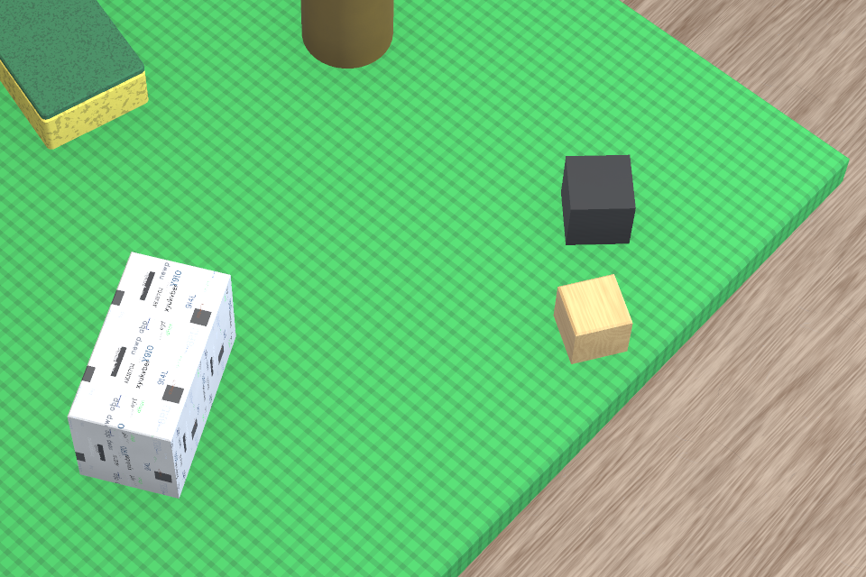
- Tell me the distance from the camera to the box seen at (153, 375).
- 1.32 m.
- Estimate, in the real 3D scene, the distance from the spot at (697, 496) to the box seen at (153, 375).
- 1.00 m.
- Between the cube seen at (597, 199) and the block seen at (593, 318), how far is it?
- 0.08 m.
- Tell me how far it is between the spot at (567, 200) and the spot at (640, 425).
- 0.85 m.
- The spot at (644, 398) to the spot at (85, 365), how far?
- 0.97 m.
- Range to the block seen at (593, 318)?
- 1.39 m.
- How much distance lies between the spot at (127, 403) and the spot at (195, 336), point to point?
- 0.06 m.
- Compute the depth of the cube seen at (597, 199) in camera coordinates.
- 1.43 m.
